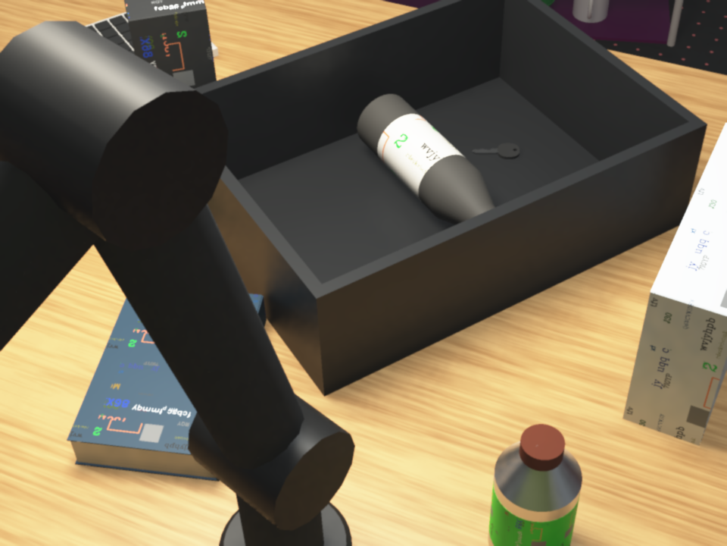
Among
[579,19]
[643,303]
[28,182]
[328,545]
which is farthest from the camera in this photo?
[579,19]

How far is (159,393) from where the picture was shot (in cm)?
92.5

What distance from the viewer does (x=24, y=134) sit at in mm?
467

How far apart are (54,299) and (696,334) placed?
1.877 feet

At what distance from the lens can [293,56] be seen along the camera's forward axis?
110.4cm

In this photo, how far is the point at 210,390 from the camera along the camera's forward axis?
621mm

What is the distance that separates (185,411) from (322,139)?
15.09 inches

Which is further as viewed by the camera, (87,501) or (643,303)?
(643,303)

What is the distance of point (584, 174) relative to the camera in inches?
38.13

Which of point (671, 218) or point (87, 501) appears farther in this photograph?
point (671, 218)

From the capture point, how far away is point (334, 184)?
1.147 metres

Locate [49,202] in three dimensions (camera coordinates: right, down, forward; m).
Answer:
(-0.133, -0.030, 0.483)

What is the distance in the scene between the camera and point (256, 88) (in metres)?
1.095

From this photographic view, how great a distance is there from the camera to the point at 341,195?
1135 millimetres

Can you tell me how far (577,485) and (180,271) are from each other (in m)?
0.371

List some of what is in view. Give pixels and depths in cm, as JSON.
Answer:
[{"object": "bottle", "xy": [423, 160], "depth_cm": 108.4}]

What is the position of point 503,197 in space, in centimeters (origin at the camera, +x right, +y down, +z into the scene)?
(13.9, -7.5, 112.7)

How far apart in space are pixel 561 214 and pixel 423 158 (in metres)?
0.166
